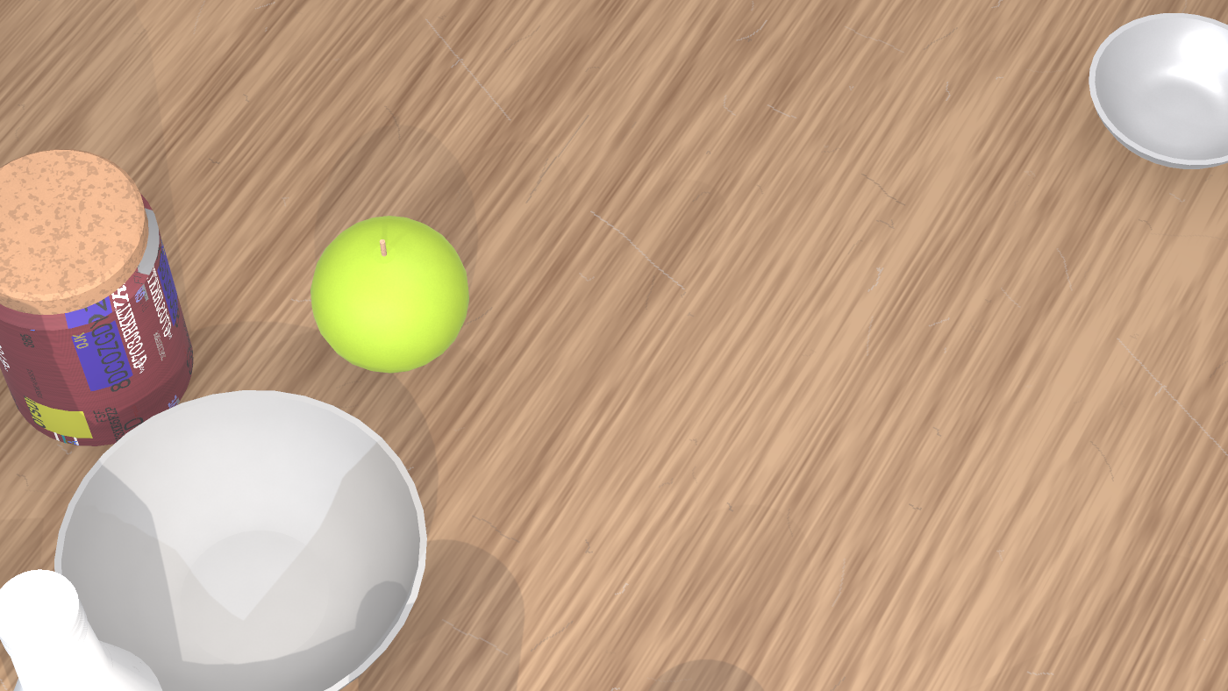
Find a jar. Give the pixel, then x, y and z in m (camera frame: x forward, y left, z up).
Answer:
[86, 300], at (1.054, 0.225, 0.019)

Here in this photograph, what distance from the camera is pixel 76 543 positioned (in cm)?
108.0

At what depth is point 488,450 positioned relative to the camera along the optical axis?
3.775ft

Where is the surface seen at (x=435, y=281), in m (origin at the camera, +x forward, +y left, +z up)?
(1.128, 0.082, 0.029)

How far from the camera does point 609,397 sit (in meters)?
1.165

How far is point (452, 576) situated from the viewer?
1.116 meters

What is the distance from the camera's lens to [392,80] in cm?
126.5

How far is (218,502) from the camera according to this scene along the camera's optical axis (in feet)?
3.694

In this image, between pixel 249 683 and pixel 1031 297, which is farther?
pixel 1031 297

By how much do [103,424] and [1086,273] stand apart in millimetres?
474

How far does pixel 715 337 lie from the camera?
118.3 cm

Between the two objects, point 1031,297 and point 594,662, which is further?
point 1031,297

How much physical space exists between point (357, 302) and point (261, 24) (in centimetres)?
22.9

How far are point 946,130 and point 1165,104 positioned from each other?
0.112m

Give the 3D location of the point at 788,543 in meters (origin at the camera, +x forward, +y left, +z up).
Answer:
(1.124, -0.079, -0.090)

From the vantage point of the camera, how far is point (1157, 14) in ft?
4.106

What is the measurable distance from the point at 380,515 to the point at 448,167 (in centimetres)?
21.2

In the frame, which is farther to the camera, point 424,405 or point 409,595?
point 424,405
